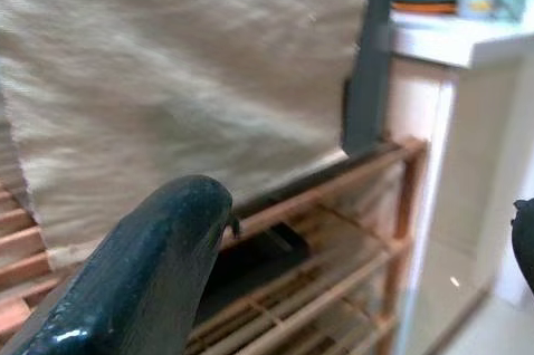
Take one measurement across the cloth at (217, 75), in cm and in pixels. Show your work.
Physical size ≈ 32.0 cm
Edge pixels: (0, 75), (345, 75)
Apparent size = 345 - 0 = 345 px
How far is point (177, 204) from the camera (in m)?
0.079
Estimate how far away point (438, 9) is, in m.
0.972
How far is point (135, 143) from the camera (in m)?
0.353
